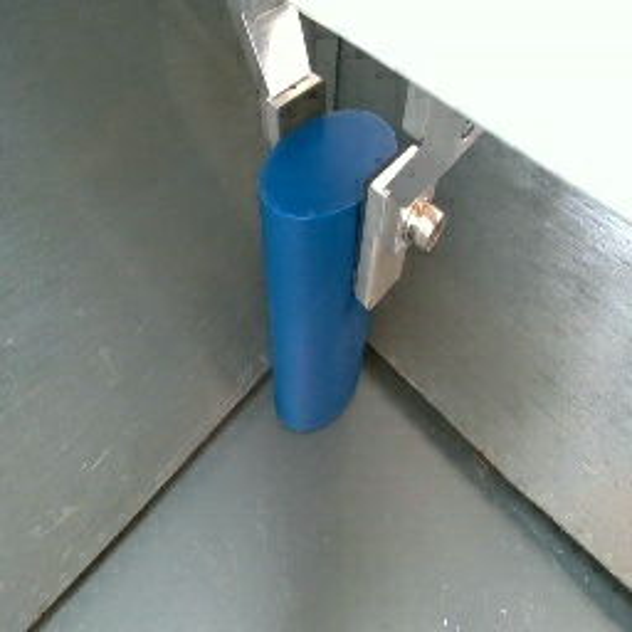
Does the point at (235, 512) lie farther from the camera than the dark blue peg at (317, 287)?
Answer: yes
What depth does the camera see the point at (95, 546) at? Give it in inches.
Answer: around 6.0 in
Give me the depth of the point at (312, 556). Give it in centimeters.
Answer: around 16.3 cm
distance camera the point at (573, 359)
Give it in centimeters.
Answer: around 16.3 cm
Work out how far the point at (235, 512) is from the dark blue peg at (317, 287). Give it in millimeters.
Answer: around 89 mm
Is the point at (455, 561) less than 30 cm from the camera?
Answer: yes
